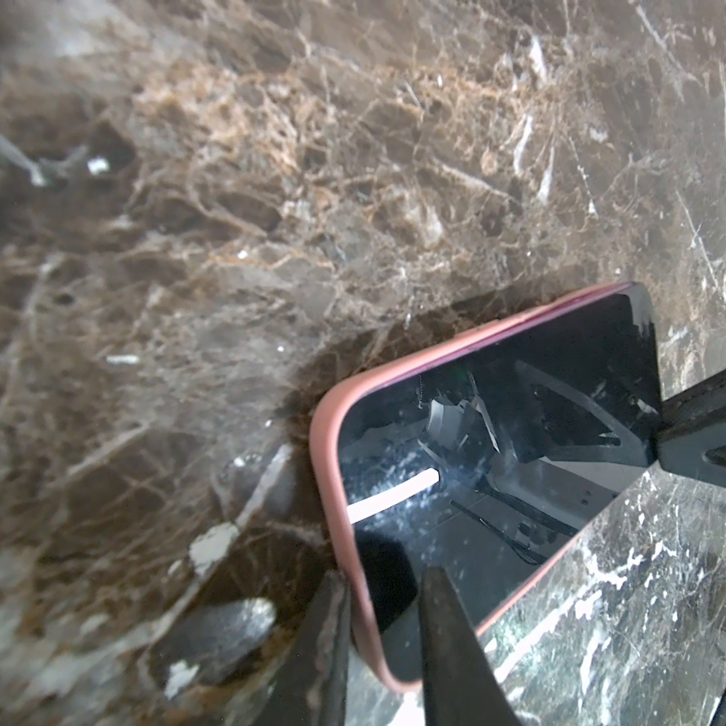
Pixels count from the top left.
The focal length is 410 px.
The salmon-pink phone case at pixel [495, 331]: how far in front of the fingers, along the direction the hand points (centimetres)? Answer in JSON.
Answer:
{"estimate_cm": 4.5}
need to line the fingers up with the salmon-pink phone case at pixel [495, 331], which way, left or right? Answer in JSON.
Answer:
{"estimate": "right"}
